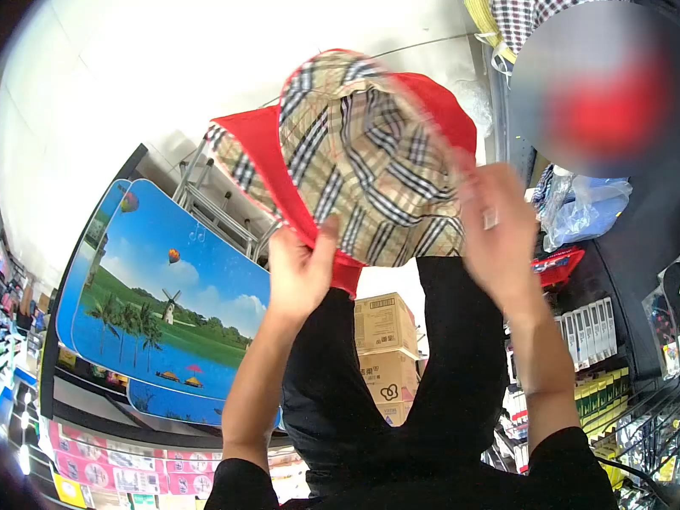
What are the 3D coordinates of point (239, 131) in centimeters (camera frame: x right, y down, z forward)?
(-8.3, -10.0, 18.5)

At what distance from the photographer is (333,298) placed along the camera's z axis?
442 mm

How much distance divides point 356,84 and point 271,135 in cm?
9.0

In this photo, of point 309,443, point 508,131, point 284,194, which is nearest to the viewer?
point 284,194

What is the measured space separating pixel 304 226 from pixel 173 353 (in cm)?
44.9

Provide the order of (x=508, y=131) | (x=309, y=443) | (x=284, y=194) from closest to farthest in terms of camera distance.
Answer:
(x=284, y=194), (x=309, y=443), (x=508, y=131)

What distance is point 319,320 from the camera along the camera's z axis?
438 mm

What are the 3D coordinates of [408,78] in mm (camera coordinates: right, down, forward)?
(63, -172, 206)

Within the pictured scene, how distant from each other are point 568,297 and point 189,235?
147.6 cm

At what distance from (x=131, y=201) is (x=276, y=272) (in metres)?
0.448

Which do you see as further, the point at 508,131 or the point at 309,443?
the point at 508,131

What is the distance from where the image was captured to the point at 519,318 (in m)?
0.222

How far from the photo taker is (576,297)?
82.6cm

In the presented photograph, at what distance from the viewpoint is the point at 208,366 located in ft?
1.699

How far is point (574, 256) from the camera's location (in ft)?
2.427

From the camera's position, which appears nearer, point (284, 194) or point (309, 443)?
point (284, 194)

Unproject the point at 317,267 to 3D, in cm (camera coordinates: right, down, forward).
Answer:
(-2.1, 1.1, 24.4)

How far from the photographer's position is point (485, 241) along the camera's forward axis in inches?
7.62

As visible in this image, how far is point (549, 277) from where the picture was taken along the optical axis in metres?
0.866

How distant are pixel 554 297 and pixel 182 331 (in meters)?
1.432

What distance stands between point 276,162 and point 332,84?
0.280ft

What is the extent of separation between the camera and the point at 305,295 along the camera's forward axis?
247 millimetres
